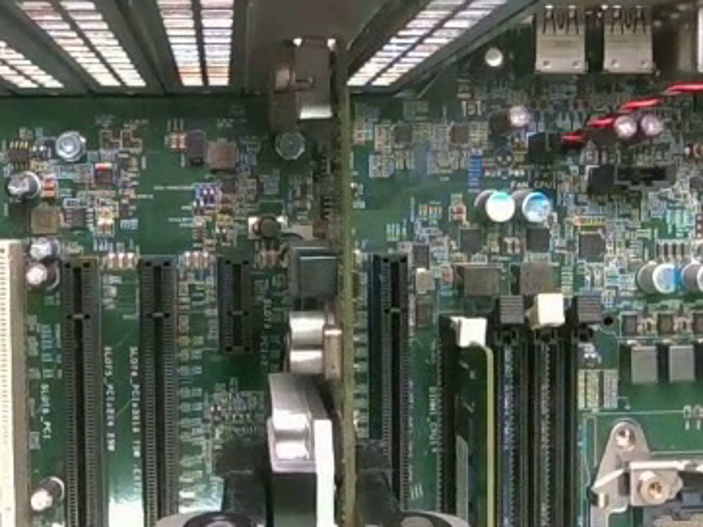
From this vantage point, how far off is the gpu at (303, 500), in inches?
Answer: Close to 5.3 in.
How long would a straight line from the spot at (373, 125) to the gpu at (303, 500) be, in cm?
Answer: 10.9 cm
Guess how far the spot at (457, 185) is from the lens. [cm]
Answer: The depth is 21.4 cm.
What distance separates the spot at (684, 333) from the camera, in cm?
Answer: About 22.7 cm from the camera.
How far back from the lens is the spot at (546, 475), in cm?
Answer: It's roughly 22.3 cm from the lens.
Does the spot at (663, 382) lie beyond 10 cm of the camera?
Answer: yes
